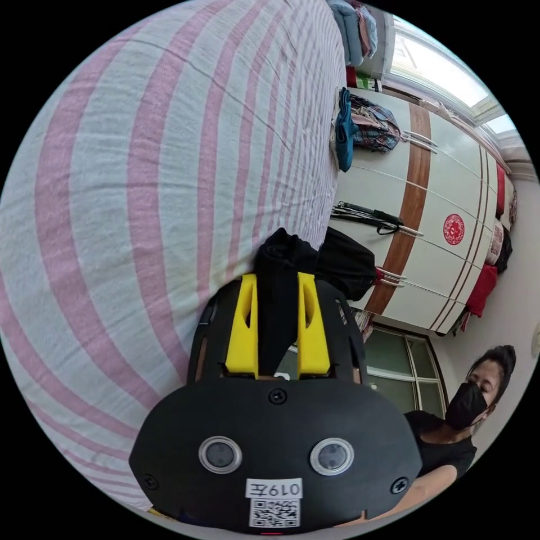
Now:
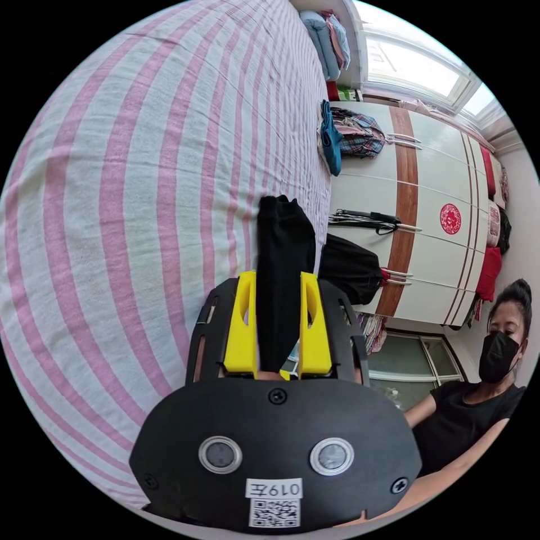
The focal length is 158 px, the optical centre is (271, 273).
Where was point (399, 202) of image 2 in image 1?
[405, 203]
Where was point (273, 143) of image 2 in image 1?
[275, 161]
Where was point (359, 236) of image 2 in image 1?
[358, 232]
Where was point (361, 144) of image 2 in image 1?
[375, 138]
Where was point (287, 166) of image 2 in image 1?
[291, 183]
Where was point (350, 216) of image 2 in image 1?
[352, 211]
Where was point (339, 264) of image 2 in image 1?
[334, 259]
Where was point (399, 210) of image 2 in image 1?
[403, 211]
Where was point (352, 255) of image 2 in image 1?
[349, 251]
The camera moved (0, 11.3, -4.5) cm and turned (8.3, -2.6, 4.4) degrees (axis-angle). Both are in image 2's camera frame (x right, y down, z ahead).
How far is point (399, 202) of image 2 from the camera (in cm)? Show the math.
In image 1: (405, 203)
Lens distortion: too large to triangulate
Estimated depth ≈ 120.6 cm
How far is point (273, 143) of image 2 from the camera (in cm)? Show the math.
In image 1: (275, 161)
Lens distortion: too large to triangulate
Estimated depth ≈ 20.9 cm
